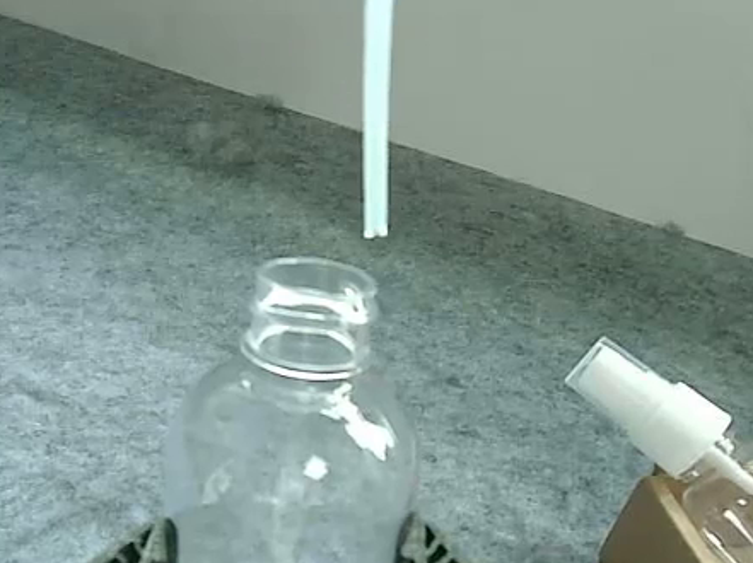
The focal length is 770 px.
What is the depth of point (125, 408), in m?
0.280
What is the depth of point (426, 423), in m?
0.292
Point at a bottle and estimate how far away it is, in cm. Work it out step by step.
Position in the image: (292, 444)
Opposite edges: (178, 526), (396, 540)
Apparent span = sqrt((396 - 178)^2 + (540 - 526)^2) = 218 px
Physical span: about 3.4 cm
Distance from the camera = focal length * physical span / apparent span = 770 * 3.4 / 218 = 12.0 cm
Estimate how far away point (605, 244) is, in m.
0.402
